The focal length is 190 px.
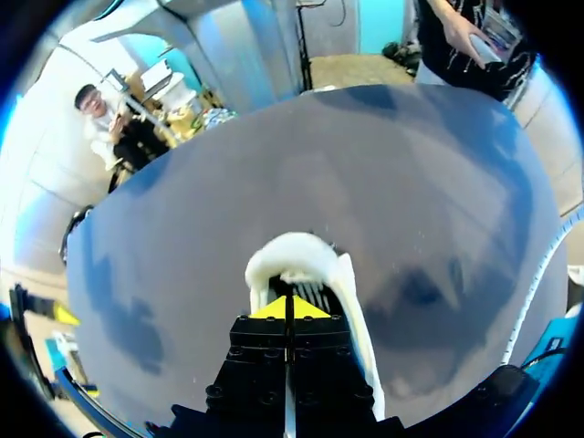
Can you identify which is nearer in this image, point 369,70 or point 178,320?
point 178,320

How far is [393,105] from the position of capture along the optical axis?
0.825 feet

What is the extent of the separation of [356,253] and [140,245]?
13.24 inches

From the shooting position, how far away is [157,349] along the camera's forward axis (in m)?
0.20

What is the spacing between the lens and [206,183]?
26.4 centimetres

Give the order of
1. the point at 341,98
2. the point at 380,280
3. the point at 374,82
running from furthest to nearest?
the point at 374,82 → the point at 341,98 → the point at 380,280

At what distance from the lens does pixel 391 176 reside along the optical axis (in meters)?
0.22

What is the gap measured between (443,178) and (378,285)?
0.582 ft

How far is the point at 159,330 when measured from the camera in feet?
0.69

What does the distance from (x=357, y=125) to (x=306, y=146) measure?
0.286ft

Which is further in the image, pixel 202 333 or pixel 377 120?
pixel 377 120

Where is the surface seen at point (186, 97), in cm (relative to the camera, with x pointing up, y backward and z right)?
(113.8, -128.1, -93.9)

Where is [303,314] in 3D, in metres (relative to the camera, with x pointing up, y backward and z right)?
(-0.047, -0.091, 0.007)

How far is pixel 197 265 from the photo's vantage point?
22.9cm

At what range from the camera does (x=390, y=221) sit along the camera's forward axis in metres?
0.20

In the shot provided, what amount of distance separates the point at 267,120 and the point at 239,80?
0.35 m

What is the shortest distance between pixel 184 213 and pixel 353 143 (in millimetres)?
262

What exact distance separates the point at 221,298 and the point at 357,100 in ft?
1.19

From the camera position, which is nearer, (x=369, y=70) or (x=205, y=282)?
(x=205, y=282)

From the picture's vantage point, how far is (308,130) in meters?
0.26

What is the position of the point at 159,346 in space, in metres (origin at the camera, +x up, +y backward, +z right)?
(-0.192, -0.202, -0.204)

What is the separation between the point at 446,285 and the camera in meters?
0.17

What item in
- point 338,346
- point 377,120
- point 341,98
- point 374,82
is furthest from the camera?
point 374,82
